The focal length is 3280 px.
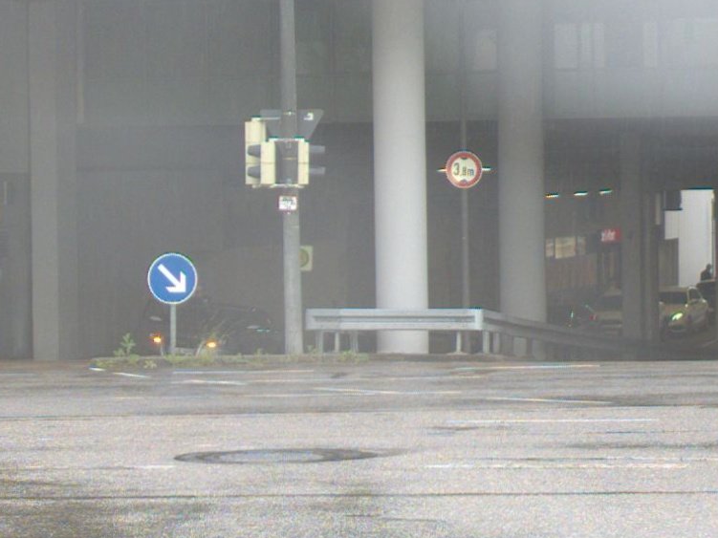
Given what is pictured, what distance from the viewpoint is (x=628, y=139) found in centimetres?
6860

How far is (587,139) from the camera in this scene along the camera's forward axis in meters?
68.9

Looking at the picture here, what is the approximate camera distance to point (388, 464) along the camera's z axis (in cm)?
1901

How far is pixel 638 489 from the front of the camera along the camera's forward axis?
17073 millimetres

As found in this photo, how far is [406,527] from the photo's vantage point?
1530 centimetres

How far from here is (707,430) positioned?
857 inches

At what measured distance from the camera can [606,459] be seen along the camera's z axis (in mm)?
19435

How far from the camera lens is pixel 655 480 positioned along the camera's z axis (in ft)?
59.0
